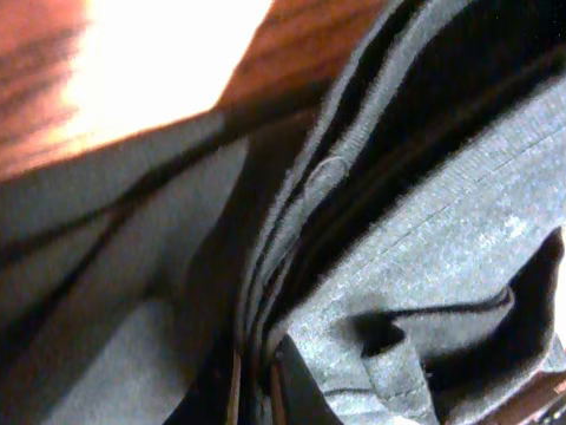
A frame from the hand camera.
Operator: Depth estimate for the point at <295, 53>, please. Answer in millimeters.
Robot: 96 millimeters
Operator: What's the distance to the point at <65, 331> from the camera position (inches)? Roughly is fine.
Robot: 4 inches
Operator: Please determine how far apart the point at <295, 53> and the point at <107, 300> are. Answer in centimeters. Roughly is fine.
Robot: 8 centimeters
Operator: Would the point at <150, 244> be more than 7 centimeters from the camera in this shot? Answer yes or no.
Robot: yes
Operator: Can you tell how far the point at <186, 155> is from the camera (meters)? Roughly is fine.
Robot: 0.09 meters
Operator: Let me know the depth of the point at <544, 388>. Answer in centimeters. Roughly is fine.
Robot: 43 centimeters
